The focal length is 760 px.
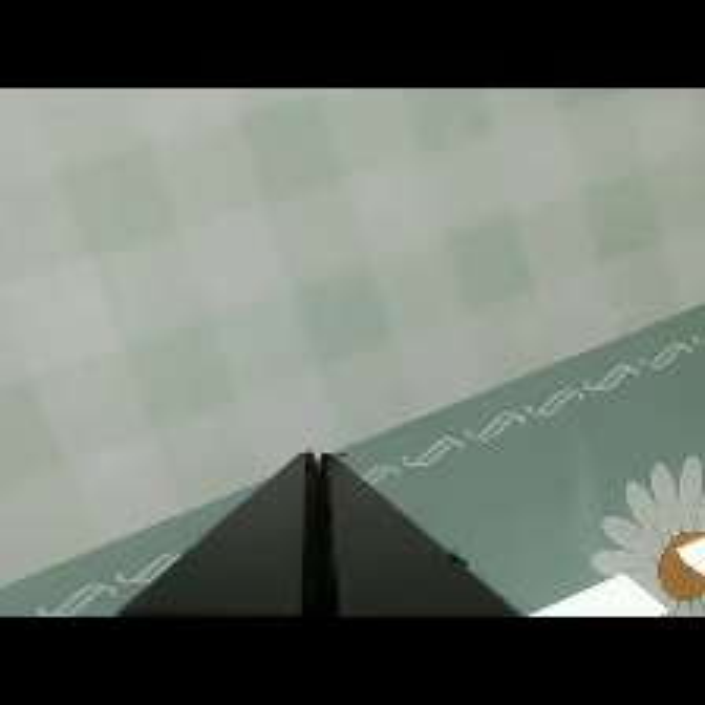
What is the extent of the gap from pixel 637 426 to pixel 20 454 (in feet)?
0.999

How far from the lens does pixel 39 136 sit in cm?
31.1

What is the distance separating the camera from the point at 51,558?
32.4cm

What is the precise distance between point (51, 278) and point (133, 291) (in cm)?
3.4

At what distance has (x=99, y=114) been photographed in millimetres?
317

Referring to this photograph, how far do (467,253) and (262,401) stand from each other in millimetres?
123

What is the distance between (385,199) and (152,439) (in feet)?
0.502

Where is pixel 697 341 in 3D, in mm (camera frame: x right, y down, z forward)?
(199, -13, 407)

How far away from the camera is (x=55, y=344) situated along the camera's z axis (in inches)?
12.55

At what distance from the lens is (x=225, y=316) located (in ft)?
1.108

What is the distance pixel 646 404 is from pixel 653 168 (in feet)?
0.405

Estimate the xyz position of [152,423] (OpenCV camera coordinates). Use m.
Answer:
(-0.077, 0.026, 0.332)

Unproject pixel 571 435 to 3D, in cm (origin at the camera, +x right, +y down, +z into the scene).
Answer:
(12.5, 3.7, 39.0)

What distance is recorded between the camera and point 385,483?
0.364m

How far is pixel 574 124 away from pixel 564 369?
12.4cm

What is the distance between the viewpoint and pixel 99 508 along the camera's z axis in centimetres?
32.8

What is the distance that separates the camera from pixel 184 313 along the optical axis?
0.333m

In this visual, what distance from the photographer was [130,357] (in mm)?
328
